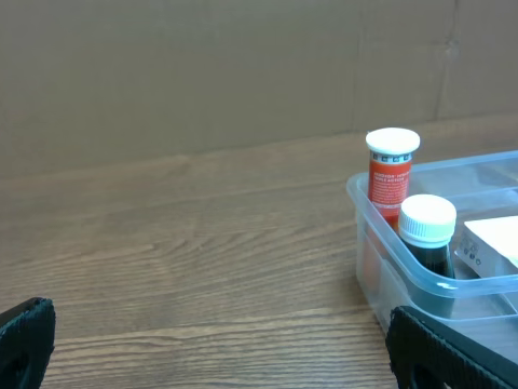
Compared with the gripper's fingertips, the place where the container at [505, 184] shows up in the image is higher.
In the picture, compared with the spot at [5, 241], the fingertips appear lower.
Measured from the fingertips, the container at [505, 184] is 31.5 centimeters away.
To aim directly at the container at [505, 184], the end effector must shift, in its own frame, down.
